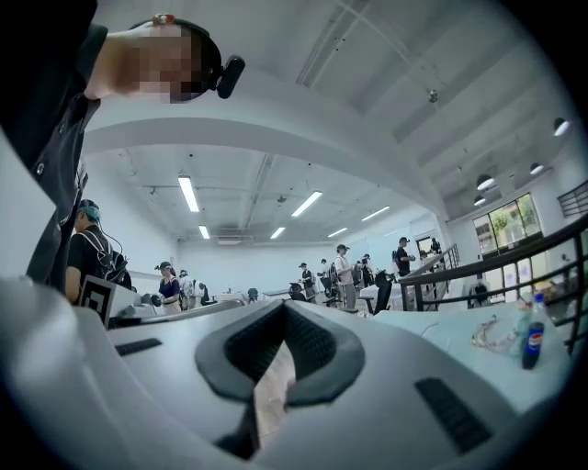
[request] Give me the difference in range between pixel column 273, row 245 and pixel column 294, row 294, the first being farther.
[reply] The gap is 12.9 feet.
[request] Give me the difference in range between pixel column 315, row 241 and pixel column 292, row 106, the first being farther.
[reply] The gap is 17.8 feet.
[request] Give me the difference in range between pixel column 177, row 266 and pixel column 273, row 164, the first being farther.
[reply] The gap is 6.1 feet.
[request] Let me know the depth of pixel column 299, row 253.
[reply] It's about 20.7 feet away.
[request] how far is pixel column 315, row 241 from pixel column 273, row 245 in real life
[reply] Somewhere around 6.5 feet.
